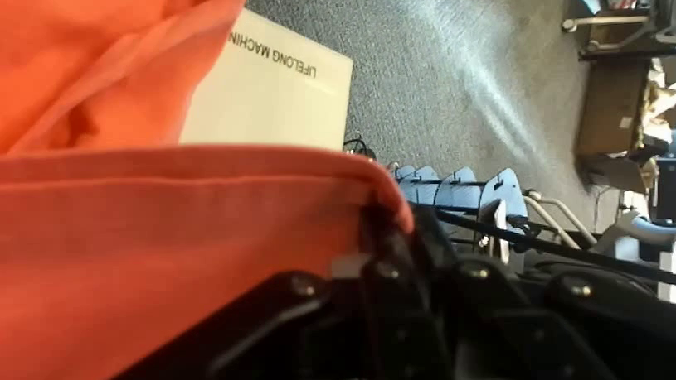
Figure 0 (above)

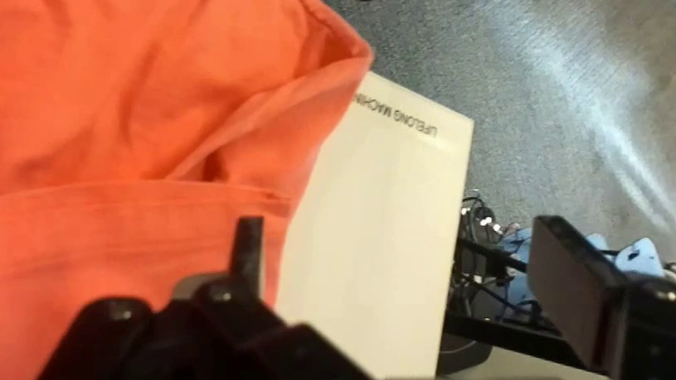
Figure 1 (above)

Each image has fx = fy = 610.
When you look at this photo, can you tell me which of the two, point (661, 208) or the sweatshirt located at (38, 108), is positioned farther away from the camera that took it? Point (661, 208)
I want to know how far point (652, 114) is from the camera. Approximately 254 cm
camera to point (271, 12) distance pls Approximately 28 cm
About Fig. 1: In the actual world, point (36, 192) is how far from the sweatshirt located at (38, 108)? Approximately 3 cm
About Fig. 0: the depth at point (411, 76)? Approximately 194 cm
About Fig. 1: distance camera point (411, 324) Approximately 37 cm
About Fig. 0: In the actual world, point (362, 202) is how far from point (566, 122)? Approximately 343 cm
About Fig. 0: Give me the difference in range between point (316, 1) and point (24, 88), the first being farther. Approximately 130 cm
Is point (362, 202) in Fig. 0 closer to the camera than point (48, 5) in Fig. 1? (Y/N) Y
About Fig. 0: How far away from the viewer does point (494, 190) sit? Approximately 138 cm
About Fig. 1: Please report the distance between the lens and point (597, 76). Approximately 219 cm
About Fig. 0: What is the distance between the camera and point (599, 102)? Approximately 358 cm
